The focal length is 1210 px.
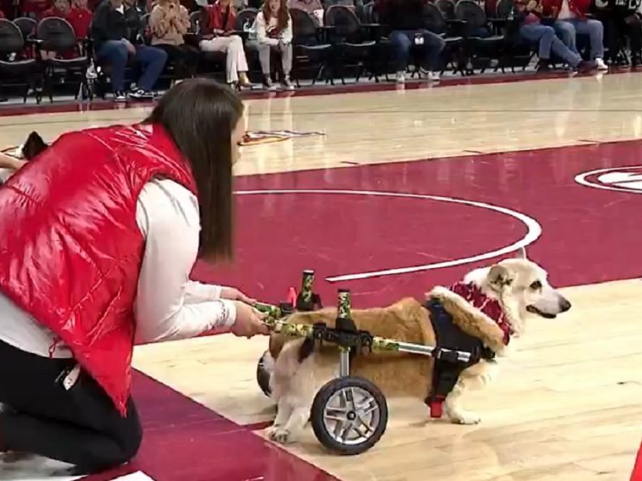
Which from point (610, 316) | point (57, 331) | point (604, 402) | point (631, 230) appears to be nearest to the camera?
point (57, 331)

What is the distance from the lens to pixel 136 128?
3695 millimetres

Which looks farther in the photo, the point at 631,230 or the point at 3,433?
the point at 631,230

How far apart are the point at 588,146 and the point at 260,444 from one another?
755 centimetres

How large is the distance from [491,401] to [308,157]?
6.30 m

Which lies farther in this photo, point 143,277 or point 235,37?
point 235,37

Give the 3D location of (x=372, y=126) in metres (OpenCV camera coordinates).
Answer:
(0.55, -1.21, 12.82)

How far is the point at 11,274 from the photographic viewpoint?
3.42 meters

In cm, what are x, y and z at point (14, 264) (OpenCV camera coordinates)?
(-87, 7, 343)

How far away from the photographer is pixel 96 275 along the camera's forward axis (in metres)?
3.47

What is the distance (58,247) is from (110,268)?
0.16 metres

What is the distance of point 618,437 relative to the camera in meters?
3.99

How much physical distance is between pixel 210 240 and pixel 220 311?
0.84 ft

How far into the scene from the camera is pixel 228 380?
15.3ft

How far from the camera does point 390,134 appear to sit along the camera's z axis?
12.0 meters

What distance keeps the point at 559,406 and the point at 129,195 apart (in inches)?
70.3

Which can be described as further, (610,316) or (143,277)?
(610,316)

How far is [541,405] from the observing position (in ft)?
14.3

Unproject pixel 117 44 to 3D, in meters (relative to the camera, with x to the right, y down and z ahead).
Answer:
(-2.58, -2.50, 15.36)

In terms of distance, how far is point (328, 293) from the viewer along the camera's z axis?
5875 millimetres

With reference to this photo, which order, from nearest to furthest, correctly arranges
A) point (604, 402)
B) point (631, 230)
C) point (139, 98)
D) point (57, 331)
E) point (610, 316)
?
1. point (57, 331)
2. point (604, 402)
3. point (610, 316)
4. point (631, 230)
5. point (139, 98)

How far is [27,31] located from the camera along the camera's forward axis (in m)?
15.6

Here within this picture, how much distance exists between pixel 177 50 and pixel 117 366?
13.0m
